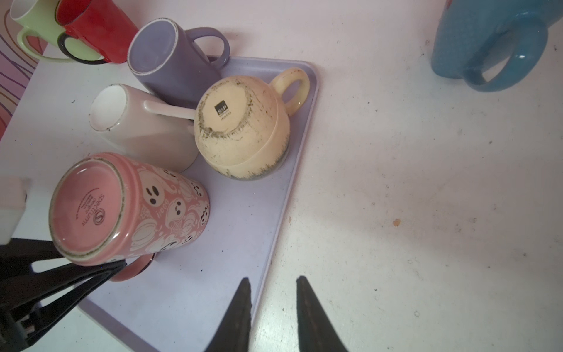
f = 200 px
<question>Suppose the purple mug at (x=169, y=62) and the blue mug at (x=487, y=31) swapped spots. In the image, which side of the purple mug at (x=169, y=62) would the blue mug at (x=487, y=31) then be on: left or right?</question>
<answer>left</answer>
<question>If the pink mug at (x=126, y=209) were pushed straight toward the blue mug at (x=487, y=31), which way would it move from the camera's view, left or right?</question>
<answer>right</answer>
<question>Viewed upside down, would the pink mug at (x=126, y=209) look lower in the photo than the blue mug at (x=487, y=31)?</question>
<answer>no</answer>
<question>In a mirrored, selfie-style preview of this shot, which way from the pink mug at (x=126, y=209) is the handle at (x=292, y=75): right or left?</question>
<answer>left</answer>
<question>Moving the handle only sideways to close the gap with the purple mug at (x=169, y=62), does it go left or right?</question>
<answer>left</answer>
